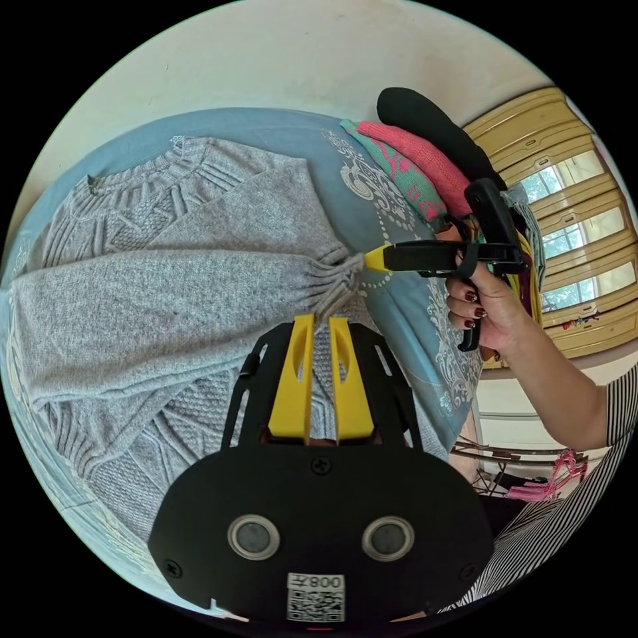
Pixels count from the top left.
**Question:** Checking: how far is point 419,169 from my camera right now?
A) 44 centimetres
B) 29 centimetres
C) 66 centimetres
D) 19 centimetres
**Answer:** A

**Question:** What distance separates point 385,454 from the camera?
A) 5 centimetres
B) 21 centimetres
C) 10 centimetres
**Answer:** A

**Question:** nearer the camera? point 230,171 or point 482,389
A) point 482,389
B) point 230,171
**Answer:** B

